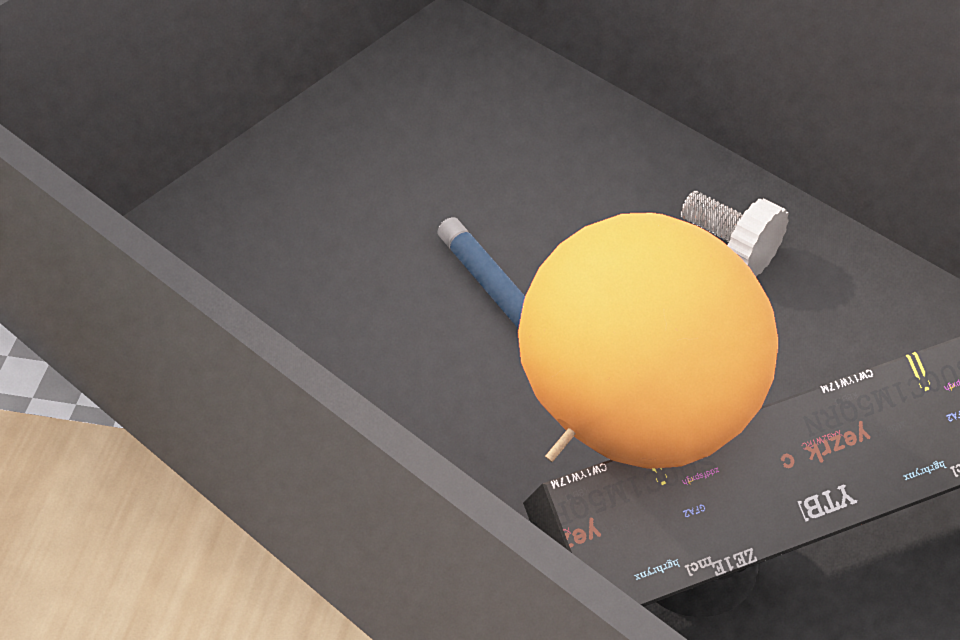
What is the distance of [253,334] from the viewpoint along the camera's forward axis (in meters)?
0.426

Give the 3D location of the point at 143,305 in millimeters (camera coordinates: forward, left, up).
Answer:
(463, 99, 4)

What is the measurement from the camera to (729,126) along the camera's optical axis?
0.626 metres

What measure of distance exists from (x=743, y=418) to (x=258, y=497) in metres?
0.162

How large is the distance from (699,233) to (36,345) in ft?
0.888

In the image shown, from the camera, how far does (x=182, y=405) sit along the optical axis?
49.4 cm

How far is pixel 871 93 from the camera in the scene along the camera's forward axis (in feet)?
1.840

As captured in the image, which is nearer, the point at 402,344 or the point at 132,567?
the point at 132,567

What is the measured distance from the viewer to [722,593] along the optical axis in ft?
1.598

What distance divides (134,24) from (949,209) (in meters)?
0.304

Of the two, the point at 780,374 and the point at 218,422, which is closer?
the point at 218,422

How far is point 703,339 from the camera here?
0.402 m

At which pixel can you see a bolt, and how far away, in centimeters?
[740, 230], 57.1 centimeters

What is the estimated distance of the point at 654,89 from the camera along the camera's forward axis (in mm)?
645

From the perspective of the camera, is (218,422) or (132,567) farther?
(132,567)

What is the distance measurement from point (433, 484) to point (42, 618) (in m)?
0.183

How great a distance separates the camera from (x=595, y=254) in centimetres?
41.4

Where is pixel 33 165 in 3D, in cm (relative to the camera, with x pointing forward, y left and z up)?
(47.2, 13.4, 4.6)
